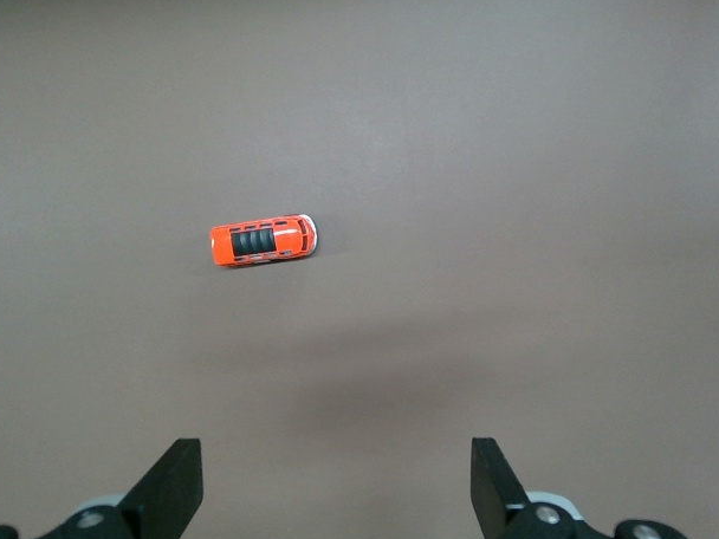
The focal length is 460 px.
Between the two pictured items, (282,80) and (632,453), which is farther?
(632,453)

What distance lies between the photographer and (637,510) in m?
0.612

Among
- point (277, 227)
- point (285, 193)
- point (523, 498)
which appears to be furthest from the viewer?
point (285, 193)

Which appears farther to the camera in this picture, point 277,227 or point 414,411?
point 414,411

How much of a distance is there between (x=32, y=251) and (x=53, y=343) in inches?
4.87

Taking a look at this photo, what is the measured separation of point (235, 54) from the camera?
1.847 feet

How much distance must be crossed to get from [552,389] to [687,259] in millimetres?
240

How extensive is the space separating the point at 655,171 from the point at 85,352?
2.535 feet

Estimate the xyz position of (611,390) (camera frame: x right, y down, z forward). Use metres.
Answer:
(0.335, 0.161, 0.597)

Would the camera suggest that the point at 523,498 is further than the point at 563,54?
No

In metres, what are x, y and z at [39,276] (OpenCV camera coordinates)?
(-0.416, 0.008, 0.598)

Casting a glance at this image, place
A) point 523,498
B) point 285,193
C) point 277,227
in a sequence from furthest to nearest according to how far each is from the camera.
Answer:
1. point 285,193
2. point 277,227
3. point 523,498

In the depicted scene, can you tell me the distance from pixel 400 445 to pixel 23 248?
556mm

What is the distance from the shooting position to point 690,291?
58.1 centimetres

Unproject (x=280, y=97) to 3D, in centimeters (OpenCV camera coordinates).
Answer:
(-9.7, -21.2, 56.8)

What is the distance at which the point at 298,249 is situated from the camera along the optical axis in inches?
21.51

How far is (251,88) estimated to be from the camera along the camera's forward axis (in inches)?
22.33

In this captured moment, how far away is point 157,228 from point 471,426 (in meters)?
0.484

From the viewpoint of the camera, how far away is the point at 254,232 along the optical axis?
540 mm

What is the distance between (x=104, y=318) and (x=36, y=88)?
29.9 centimetres

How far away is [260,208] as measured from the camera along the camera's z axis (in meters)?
0.583

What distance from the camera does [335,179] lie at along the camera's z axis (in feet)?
1.893

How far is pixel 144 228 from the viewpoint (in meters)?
0.589
